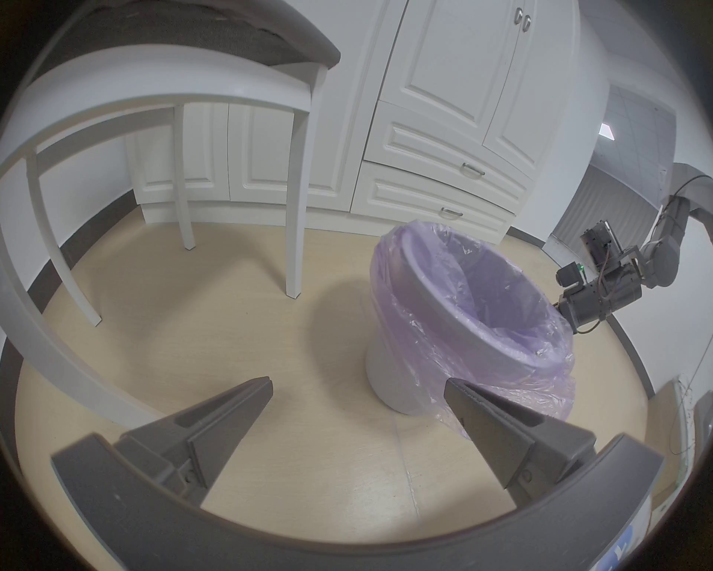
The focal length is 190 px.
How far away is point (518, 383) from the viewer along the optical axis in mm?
117

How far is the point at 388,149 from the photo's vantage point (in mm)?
504

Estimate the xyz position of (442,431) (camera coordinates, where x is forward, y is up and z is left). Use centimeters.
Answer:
(26.9, -25.0, -15.0)

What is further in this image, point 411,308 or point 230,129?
point 230,129

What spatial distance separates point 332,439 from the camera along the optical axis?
0.234 meters

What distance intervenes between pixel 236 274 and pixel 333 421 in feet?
1.257

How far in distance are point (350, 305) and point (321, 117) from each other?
0.508 m

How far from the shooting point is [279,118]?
0.394 metres

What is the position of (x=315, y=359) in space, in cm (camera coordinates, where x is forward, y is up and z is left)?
(32.3, -12.7, 7.1)

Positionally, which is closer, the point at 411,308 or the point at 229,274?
the point at 411,308

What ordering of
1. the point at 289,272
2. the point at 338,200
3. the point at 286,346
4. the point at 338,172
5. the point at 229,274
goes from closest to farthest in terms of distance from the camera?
the point at 286,346, the point at 289,272, the point at 229,274, the point at 338,172, the point at 338,200

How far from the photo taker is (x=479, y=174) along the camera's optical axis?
0.577m

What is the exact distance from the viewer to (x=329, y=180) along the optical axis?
1.811ft

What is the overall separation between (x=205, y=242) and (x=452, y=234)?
0.641 metres

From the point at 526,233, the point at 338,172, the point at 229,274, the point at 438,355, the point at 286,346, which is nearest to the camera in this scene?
the point at 438,355

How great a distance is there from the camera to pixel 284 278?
0.448 meters

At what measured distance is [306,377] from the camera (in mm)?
296

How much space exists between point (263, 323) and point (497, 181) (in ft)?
3.054

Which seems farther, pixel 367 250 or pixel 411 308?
pixel 367 250

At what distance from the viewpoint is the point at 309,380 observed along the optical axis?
292 millimetres

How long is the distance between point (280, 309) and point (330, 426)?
240mm

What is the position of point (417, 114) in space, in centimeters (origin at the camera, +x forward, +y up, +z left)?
(43.2, 50.5, -17.8)

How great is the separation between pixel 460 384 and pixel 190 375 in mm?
371
